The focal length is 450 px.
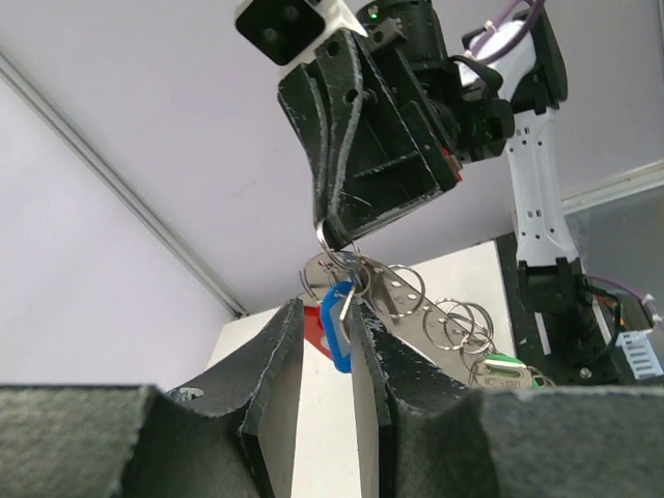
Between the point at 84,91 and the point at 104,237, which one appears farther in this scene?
the point at 104,237

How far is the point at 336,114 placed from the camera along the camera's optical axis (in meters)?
0.213

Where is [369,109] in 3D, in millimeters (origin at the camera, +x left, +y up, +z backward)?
(-19, 72, -232)

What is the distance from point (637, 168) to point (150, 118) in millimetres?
893

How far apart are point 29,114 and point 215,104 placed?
1.203ft

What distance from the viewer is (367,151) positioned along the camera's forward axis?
0.220 meters

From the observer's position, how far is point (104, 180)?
959 millimetres

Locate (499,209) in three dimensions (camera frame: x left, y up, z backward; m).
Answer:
(-0.326, 0.077, -0.875)

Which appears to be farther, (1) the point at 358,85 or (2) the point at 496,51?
(2) the point at 496,51

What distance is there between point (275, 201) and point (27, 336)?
0.502 m

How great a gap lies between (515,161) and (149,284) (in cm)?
78.6

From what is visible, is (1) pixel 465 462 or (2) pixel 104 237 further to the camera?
(2) pixel 104 237

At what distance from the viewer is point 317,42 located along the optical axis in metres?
0.252

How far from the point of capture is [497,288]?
77.3cm

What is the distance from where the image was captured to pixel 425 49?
0.299 meters

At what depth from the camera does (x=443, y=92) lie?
0.311 m

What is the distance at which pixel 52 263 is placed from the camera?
81.0 cm
